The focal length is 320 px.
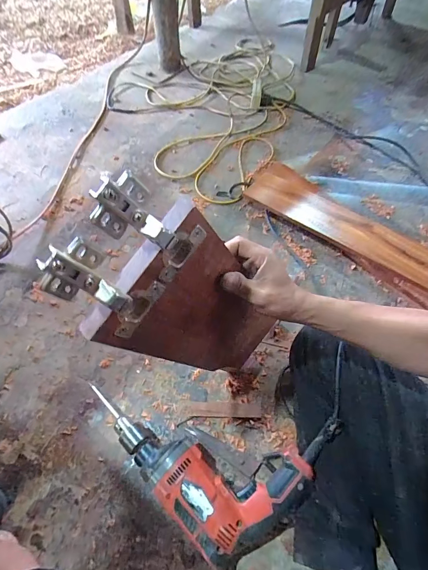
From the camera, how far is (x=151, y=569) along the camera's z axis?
478mm

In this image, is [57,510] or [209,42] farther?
[209,42]

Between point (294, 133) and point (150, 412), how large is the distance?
3.229ft

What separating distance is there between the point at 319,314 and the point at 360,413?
0.184m

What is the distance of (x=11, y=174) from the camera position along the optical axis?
3.195ft

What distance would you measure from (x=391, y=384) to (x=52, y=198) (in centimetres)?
93.2

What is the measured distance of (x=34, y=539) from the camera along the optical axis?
50.2cm

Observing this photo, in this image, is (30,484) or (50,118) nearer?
(30,484)

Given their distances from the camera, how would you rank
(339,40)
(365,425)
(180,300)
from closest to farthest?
(180,300)
(365,425)
(339,40)

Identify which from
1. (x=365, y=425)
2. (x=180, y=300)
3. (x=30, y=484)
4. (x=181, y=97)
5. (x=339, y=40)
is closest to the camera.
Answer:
(x=180, y=300)

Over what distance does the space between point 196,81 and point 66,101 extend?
498mm

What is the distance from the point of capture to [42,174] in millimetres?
987

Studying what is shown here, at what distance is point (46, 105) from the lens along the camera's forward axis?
122.1cm

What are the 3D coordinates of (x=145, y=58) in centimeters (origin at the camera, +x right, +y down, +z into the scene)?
(-28.5, -94.3, 134.2)

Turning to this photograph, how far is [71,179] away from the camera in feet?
3.184

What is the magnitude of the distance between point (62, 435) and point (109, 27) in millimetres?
2333

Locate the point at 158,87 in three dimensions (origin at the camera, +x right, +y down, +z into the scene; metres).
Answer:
(-0.217, -0.770, 1.252)

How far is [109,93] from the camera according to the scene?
123.4cm

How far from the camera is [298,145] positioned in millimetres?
1054

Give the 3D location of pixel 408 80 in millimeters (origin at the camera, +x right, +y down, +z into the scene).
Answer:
(761, -803, 1264)

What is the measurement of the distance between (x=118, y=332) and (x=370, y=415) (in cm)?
39.8

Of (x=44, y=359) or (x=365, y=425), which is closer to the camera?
(x=365, y=425)

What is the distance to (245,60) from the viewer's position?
1.350m
